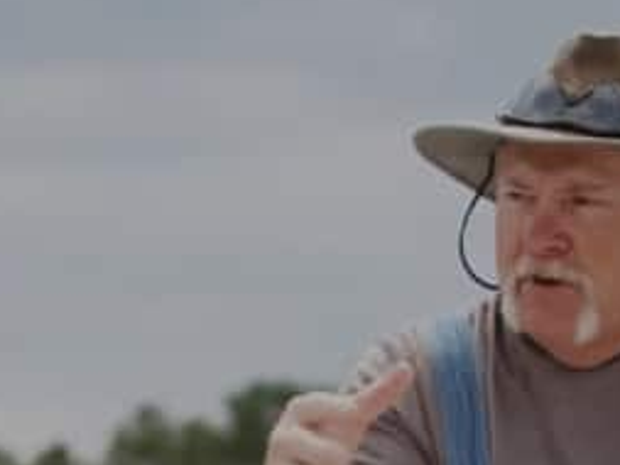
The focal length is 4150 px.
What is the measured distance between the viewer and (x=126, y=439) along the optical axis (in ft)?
213

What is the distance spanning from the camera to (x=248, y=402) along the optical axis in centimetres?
6174

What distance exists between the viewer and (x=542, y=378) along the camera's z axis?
474cm

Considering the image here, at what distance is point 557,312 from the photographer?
4.67m

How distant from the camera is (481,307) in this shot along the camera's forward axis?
485 centimetres

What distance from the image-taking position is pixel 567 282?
15.3ft

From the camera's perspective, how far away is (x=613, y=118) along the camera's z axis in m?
4.69

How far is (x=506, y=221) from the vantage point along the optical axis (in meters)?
4.68

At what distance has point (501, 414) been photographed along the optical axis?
473 centimetres
